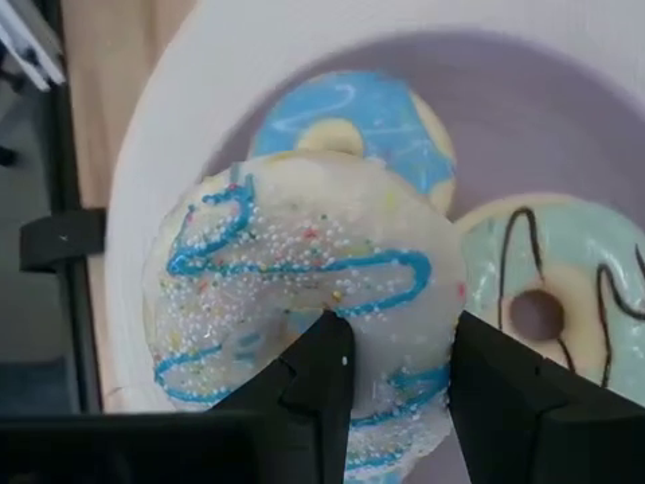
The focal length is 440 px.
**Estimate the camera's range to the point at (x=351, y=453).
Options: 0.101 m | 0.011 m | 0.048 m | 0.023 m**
0.101 m

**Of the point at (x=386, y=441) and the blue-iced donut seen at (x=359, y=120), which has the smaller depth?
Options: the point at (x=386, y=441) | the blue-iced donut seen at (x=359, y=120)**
the point at (x=386, y=441)

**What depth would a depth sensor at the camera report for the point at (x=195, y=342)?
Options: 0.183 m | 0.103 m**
0.103 m

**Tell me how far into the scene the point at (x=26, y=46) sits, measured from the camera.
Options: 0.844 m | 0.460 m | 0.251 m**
0.251 m

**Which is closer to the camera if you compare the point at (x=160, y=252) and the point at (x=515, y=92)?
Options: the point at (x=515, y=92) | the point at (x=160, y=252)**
the point at (x=160, y=252)

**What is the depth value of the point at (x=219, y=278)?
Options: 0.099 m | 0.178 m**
0.099 m

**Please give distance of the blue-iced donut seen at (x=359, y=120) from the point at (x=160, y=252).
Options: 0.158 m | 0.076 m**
0.076 m

